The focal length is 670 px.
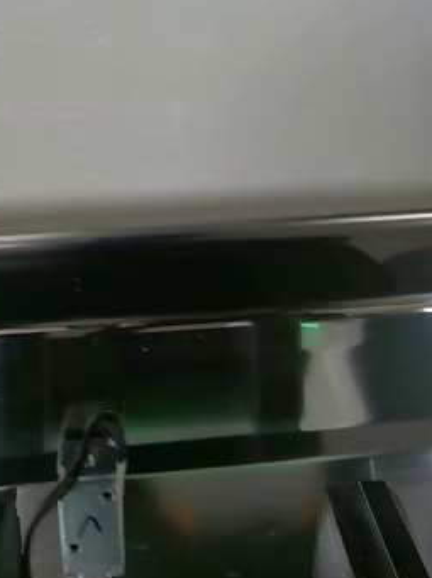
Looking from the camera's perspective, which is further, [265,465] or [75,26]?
[265,465]

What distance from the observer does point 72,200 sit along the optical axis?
10.6 centimetres

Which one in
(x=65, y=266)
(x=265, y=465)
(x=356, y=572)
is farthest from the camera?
(x=265, y=465)

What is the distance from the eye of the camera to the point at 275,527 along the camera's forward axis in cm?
13.9

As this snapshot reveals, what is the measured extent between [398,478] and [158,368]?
2.14 inches

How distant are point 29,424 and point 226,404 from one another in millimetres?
35

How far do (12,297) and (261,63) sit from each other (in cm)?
5.6

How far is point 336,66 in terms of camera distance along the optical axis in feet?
0.34

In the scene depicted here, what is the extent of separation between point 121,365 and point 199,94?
49 millimetres

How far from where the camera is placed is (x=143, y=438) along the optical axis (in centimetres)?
12.6

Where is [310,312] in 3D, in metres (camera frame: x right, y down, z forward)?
(0.017, 0.004, 0.120)

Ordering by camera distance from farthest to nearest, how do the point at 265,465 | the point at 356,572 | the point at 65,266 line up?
the point at 265,465
the point at 65,266
the point at 356,572

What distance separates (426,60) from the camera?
4.14 inches

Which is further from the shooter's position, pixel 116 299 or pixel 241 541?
pixel 241 541

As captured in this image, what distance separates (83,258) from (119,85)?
29mm

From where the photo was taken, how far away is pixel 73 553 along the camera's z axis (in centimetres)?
12.9

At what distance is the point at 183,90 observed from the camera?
10.1 cm

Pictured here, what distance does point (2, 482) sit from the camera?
0.12 m

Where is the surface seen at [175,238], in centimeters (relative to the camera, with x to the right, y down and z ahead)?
(-0.7, -0.9, 11.1)

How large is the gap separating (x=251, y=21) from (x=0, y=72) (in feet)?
0.13

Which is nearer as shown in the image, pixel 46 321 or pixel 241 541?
pixel 46 321

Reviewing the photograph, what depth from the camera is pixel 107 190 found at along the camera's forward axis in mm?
106

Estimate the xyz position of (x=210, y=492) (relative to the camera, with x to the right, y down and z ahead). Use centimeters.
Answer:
(-0.1, 3.8, 13.3)
